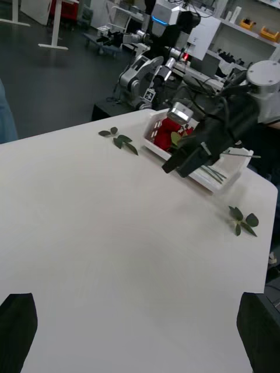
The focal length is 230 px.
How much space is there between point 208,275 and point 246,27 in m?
5.509

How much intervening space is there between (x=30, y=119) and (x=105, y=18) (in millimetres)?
4664

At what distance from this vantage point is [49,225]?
46.0 cm

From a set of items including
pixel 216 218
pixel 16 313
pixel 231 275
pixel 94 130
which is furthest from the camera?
pixel 94 130

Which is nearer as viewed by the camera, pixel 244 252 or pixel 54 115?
pixel 244 252

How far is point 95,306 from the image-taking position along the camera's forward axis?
37.7 centimetres

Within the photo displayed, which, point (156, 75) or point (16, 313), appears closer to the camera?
point (16, 313)

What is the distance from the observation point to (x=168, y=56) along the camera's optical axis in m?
2.048

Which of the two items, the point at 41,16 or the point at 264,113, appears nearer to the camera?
the point at 264,113

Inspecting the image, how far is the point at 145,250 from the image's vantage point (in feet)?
1.637

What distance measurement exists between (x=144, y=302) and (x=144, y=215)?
0.720 ft

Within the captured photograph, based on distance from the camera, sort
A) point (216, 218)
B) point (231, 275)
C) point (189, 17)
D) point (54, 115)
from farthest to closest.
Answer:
1. point (54, 115)
2. point (189, 17)
3. point (216, 218)
4. point (231, 275)

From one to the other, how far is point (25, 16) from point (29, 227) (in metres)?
5.938

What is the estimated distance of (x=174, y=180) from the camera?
748mm

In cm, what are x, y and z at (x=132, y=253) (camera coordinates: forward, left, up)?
(48.2, 1.4, -14.0)

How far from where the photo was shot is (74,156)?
65.7 centimetres

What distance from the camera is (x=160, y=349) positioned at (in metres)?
0.363

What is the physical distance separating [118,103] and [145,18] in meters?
0.841

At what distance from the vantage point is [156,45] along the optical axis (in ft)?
6.702

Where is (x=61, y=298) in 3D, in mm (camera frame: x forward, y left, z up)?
(368, 126, -181)

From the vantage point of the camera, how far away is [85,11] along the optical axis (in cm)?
524.4

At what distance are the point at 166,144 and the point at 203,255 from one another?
414 millimetres

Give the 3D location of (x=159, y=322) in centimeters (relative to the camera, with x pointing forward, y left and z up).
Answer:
(39.5, -3.5, -23.6)
